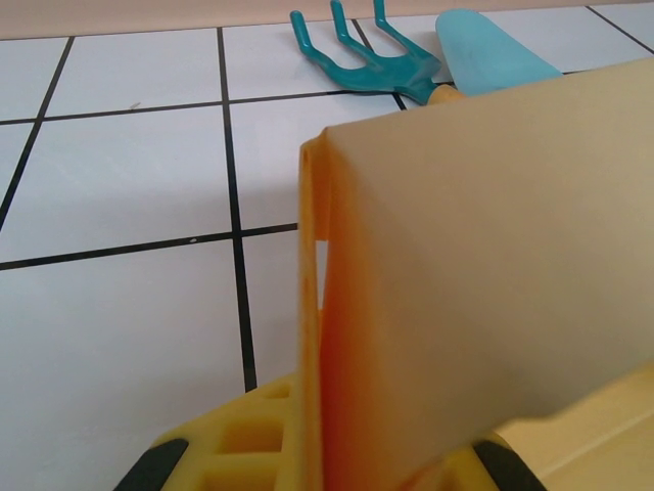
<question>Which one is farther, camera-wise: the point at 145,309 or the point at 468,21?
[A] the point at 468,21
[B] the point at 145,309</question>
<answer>A</answer>
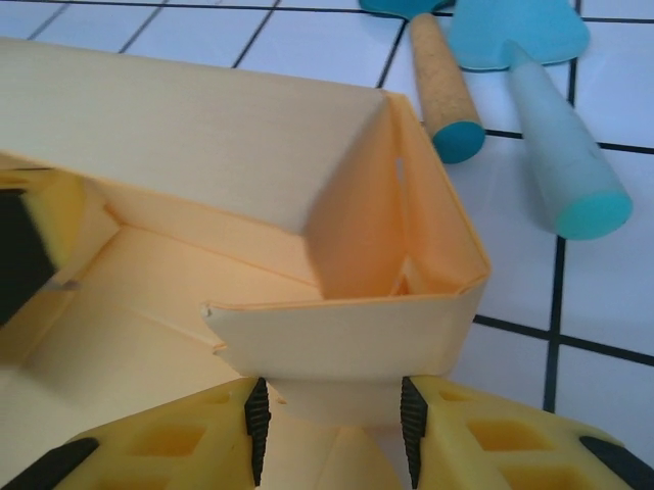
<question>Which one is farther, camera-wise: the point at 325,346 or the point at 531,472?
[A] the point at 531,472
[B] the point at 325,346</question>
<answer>B</answer>
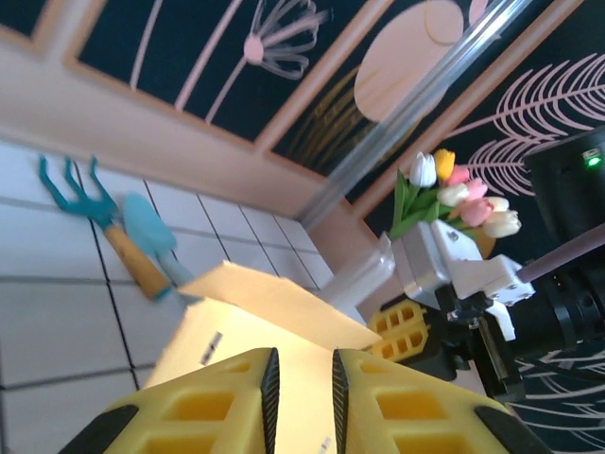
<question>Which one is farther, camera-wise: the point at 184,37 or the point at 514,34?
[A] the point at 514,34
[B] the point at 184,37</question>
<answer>A</answer>
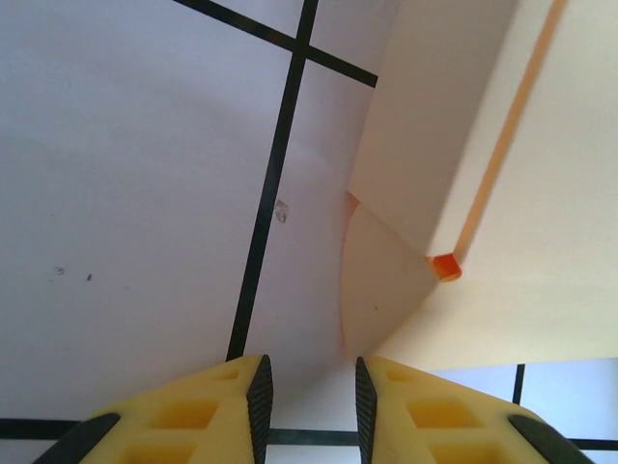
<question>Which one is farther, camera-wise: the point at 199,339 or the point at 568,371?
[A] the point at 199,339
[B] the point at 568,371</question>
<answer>B</answer>
